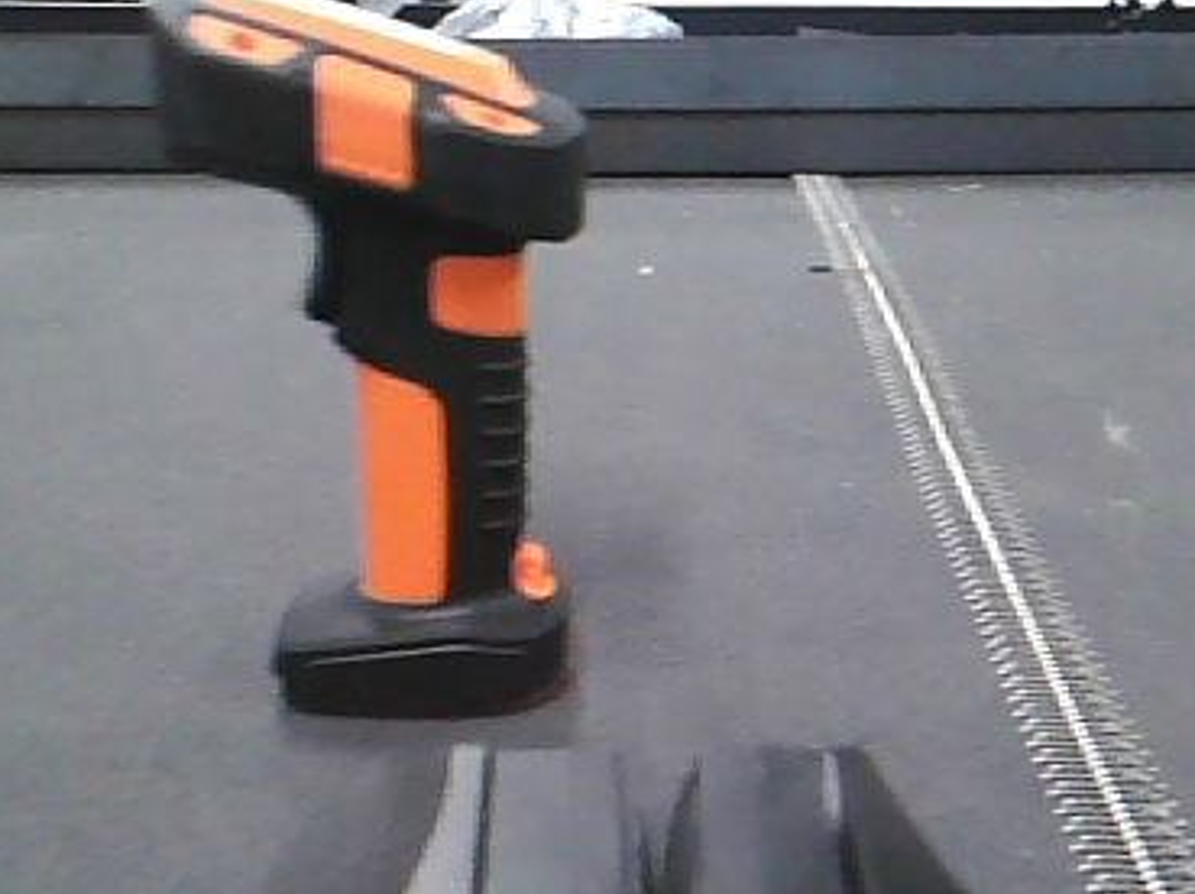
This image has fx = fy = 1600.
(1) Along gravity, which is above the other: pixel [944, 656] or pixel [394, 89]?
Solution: Pixel [394, 89] is higher.
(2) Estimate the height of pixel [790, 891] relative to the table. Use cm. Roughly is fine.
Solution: Its height is 17 cm.
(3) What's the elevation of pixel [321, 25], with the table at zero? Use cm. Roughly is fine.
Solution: Its height is 18 cm.
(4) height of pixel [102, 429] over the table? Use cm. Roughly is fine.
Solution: It's 0 cm up.
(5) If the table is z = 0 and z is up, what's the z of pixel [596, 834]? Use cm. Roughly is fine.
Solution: Its height is 17 cm.
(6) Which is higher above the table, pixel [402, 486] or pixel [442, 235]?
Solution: It's pixel [442, 235].
